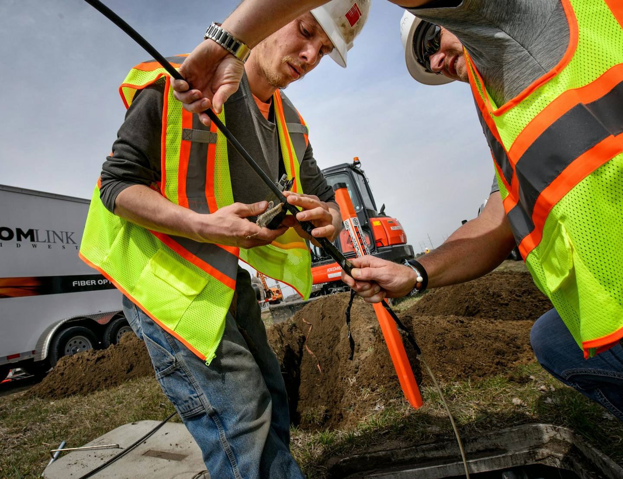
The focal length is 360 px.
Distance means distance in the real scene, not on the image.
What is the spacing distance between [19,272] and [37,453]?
4899 millimetres

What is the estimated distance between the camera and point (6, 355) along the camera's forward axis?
21.7 feet

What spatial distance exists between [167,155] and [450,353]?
2.79 meters

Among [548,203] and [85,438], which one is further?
[85,438]

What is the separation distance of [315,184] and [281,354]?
2.29 m

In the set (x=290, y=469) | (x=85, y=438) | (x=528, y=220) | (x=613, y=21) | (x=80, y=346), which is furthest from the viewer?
(x=80, y=346)

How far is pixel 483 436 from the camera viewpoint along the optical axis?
86.9 inches

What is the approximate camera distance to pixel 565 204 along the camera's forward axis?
91cm

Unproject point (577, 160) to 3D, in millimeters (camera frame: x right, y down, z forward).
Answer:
(642, -191, 880)

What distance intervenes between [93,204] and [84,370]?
591cm

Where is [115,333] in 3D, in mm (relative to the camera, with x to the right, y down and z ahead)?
(-4809, 2312, 8945)

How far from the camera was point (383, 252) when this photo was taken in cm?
780

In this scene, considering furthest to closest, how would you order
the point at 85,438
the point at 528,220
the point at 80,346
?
1. the point at 80,346
2. the point at 85,438
3. the point at 528,220

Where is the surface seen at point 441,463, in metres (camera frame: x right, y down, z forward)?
(0.77, 1.32, 2.15)

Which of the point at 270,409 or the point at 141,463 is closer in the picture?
the point at 270,409

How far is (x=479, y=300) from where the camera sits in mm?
4699

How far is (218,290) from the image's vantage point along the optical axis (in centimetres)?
140

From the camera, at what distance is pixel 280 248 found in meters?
1.85

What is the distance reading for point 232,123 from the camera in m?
1.67

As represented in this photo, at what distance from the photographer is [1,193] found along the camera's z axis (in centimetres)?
696

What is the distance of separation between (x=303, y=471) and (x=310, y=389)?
1230 mm

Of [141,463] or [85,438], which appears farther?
[85,438]

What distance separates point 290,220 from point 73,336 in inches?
329
